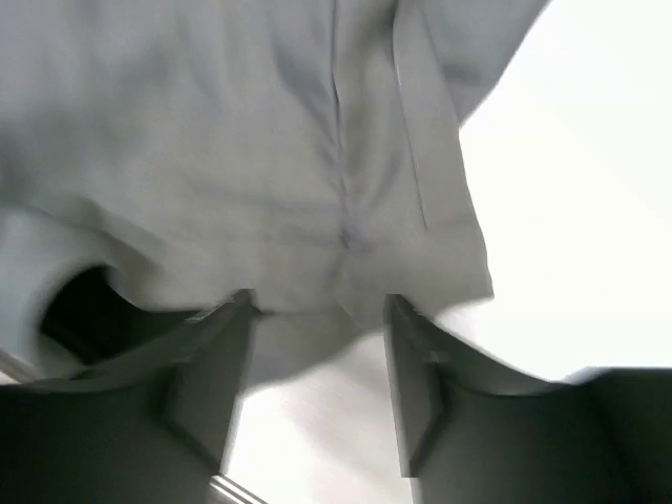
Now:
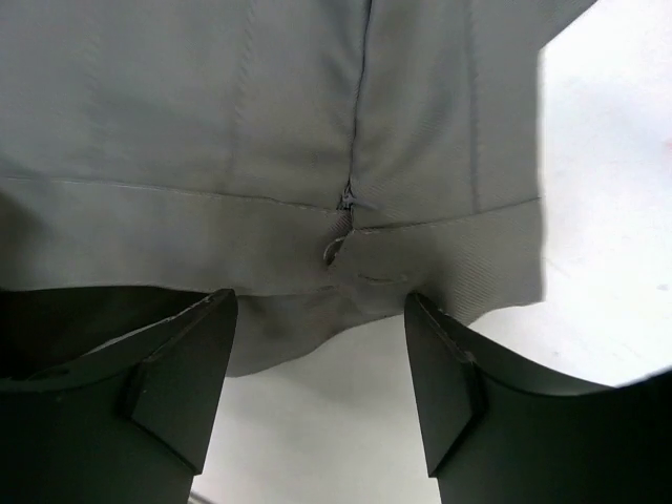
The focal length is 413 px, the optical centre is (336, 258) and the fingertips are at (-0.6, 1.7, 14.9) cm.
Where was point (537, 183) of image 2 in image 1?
[466, 205]
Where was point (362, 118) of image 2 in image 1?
[346, 180]
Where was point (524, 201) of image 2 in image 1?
[458, 219]
